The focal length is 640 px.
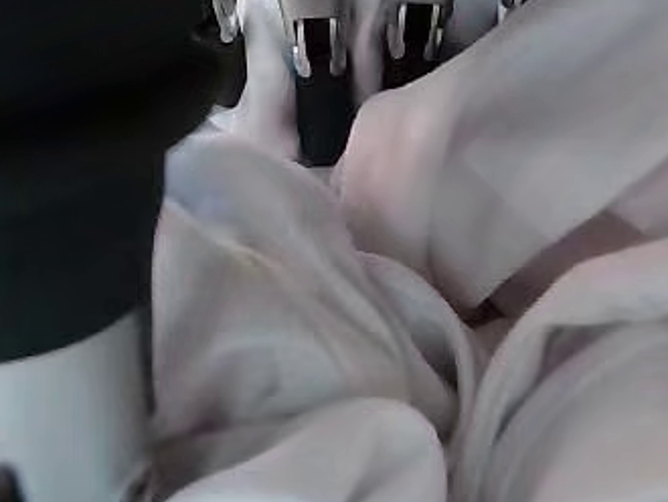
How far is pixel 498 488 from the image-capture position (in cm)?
8.6

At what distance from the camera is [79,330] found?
0.068 m

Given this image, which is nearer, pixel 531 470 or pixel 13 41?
pixel 13 41

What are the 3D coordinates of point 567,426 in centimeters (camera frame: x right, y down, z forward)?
(3.1, 2.3, 8.3)

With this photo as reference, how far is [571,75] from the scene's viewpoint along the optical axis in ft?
0.333

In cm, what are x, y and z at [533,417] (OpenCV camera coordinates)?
(2.7, 2.3, 8.6)

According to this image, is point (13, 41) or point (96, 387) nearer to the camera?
point (13, 41)

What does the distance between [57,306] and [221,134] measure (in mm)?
49

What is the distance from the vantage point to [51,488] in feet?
0.248

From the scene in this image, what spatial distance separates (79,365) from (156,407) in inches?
0.69

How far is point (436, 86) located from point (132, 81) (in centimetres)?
6.1

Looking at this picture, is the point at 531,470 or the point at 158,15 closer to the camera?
the point at 158,15

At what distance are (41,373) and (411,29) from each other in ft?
0.334

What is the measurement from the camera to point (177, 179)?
0.101m

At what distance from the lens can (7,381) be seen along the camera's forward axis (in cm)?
6.8

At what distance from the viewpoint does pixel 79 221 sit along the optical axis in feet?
0.203

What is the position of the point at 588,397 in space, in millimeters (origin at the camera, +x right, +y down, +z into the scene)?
(34, 20, 84)

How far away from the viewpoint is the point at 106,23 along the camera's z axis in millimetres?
54

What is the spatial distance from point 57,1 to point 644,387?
7.9 cm

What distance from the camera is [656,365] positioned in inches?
3.28
